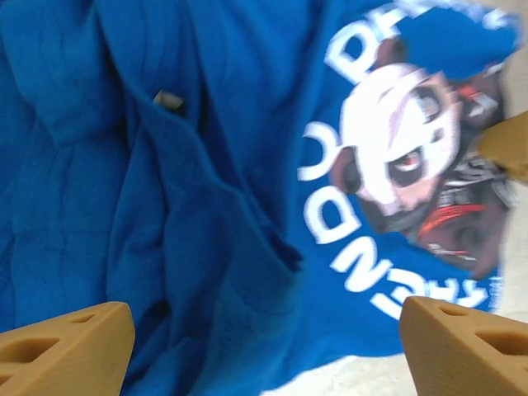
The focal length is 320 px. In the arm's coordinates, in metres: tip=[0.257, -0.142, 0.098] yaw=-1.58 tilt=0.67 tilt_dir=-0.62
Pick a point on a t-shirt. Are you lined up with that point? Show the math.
T-shirt: at (376, 101)
Where the gripper would land if lowered vertically: (217, 285)
Error right in the image: about 0.084 m
Error up in the image: about 0.092 m
Image right, in the arm's axes = (cos(yaw), sin(yaw)) = (cos(-1.58), sin(-1.58)) = (-0.009, -1.000)
Image up, in the arm's axes = (-sin(yaw), cos(yaw)) = (1.000, -0.009)
Move = error right * image right + error up * image up = 0.084 * (-0.009, -1.000) + 0.092 * (1.000, -0.009) = (0.091, -0.085) m
New position = tip + move = (0.257, -0.142) + (0.091, -0.085) = (0.348, -0.227) m
Distance to move = sqrt(0.091^2 + (-0.085)^2) = 0.125 m
Lined up (within 0.02 m)? 0.125 >= 0.02, so no
